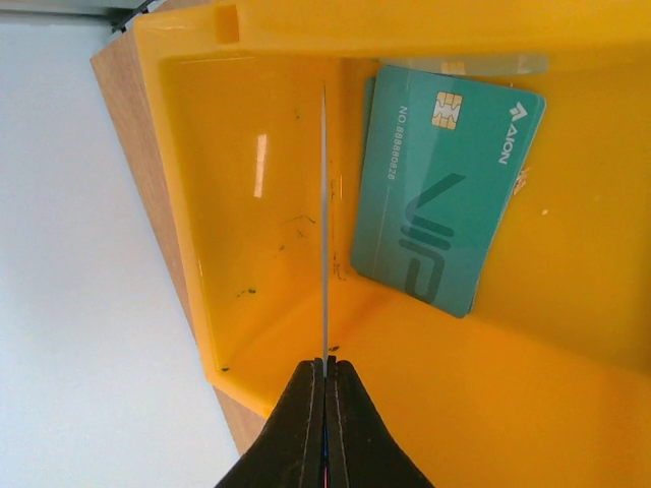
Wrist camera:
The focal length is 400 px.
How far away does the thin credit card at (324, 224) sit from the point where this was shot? ~15.8 cm
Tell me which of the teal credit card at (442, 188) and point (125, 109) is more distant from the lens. Point (125, 109)
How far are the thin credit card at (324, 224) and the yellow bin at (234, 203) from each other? ~4.6 cm
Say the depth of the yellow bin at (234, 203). ~12.1 cm
